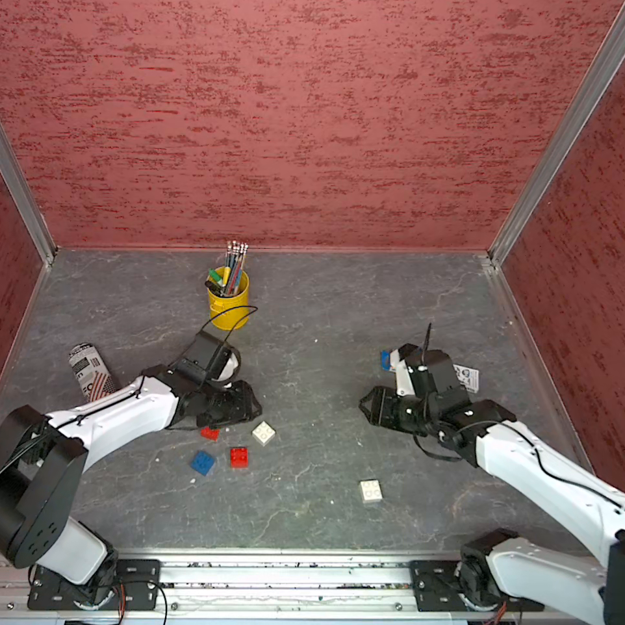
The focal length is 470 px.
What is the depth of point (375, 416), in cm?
77.4
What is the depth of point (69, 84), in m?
0.920
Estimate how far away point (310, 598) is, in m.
0.749
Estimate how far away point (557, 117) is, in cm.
97.9
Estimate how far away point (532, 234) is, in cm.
113.3
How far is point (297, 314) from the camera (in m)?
1.115
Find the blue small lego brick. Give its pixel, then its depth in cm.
(202, 462), 87.3 cm
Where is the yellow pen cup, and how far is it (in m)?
(229, 314), 1.021 m
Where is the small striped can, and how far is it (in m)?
(93, 375), 0.962 m
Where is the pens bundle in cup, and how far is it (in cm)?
(225, 282), 101.8 cm
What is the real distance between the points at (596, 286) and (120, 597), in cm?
102.6
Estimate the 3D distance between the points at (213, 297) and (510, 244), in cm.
79.9
